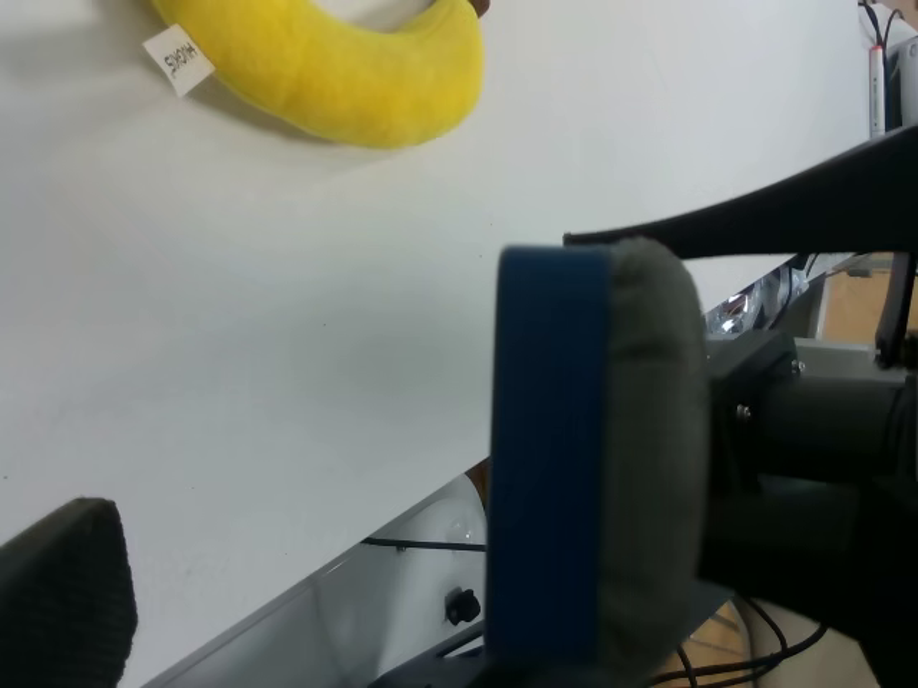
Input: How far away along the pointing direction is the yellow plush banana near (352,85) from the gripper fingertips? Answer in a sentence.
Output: The forward offset of the yellow plush banana near (352,85) from the gripper's fingertips along the tool axis is 0.252m.
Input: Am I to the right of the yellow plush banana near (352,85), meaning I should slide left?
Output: yes
